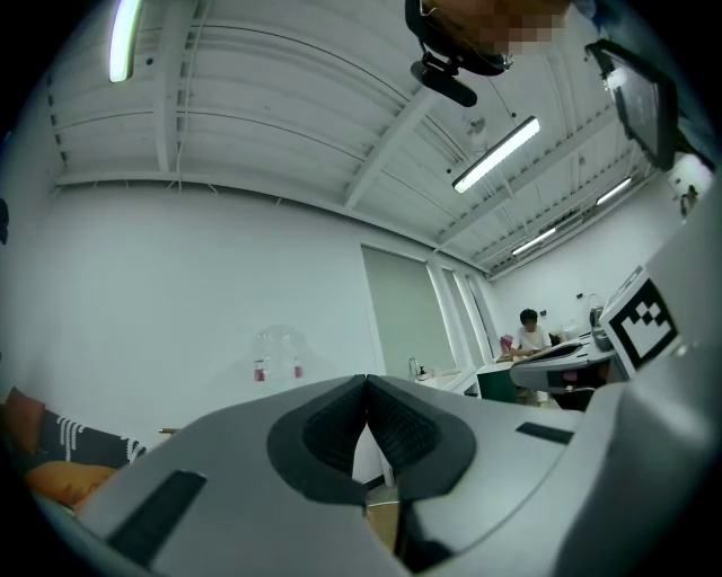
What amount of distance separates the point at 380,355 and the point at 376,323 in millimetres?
298

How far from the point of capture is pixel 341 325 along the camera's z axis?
1.401m

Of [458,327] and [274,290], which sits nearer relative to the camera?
[274,290]

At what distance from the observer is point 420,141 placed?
1324 millimetres

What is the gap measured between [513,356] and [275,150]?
344.1 centimetres

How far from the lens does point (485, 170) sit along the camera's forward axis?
4.282 feet

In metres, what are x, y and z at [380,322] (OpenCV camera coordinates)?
(0.191, 0.346, 1.726)

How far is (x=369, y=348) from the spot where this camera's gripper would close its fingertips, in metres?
1.416

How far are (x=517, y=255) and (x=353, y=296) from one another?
459.9cm

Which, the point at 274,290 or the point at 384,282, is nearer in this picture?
the point at 274,290

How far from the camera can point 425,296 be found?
244.3 cm

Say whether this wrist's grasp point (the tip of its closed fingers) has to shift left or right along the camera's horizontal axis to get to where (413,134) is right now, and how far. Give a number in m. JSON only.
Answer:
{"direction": "right", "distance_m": 0.482}

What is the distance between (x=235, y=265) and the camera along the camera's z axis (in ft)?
3.706

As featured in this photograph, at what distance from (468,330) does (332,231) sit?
283.8 cm

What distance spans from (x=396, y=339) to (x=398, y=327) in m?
0.158

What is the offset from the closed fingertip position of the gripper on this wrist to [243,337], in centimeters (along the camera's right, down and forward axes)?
(-79.8, 26.7, 86.7)

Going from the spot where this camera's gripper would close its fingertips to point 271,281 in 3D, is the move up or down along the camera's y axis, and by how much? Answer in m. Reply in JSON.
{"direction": "up", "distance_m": 0.118}

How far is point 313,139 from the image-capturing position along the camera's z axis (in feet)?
3.964

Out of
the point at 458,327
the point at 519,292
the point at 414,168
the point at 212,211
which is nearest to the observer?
the point at 212,211

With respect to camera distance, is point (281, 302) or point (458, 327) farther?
point (458, 327)

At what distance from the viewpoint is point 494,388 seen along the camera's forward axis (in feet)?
4.671

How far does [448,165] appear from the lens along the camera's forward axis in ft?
5.164

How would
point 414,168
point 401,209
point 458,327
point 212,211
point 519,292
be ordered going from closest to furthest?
point 212,211
point 414,168
point 401,209
point 458,327
point 519,292

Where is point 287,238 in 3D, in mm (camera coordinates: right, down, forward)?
(-698, -477, 1477)

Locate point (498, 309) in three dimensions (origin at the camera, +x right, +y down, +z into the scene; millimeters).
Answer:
(3566, 525, 3774)

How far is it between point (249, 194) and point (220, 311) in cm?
125.9

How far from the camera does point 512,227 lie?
2.708 metres
